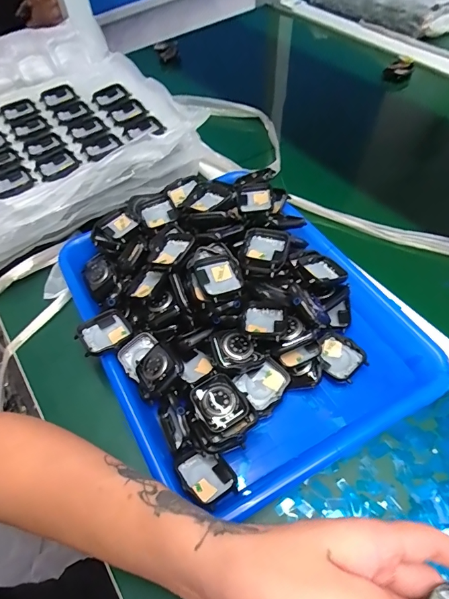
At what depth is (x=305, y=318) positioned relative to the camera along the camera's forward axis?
1.054ft

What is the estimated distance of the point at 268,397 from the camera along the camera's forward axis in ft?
1.032

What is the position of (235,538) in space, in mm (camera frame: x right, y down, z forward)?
(6, 120, 180)

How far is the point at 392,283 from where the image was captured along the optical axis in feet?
1.476

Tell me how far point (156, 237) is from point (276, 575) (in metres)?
0.302

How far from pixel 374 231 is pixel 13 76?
1.843 feet

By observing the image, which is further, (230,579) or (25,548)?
(25,548)

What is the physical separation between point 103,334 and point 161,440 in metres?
0.110

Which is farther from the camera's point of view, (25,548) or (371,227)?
(25,548)

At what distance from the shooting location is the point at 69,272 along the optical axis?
0.416m

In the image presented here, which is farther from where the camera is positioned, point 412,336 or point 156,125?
point 156,125

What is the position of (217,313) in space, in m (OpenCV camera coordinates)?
(-0.006, 0.014, 0.328)

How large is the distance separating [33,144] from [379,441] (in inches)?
19.80

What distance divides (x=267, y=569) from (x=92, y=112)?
1.809 feet

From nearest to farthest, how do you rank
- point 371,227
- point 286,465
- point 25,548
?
point 286,465, point 371,227, point 25,548

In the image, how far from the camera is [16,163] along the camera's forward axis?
45.9cm

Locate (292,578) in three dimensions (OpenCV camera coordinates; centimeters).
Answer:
(3.1, 12.6, 16.1)

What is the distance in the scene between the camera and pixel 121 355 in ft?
1.090

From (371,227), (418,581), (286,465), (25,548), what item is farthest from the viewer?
(25,548)

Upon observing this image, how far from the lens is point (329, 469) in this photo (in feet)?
0.948

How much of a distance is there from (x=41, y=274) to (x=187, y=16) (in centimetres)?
128.4

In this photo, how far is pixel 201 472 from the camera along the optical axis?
11.22 inches

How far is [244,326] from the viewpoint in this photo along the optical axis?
1.059 feet
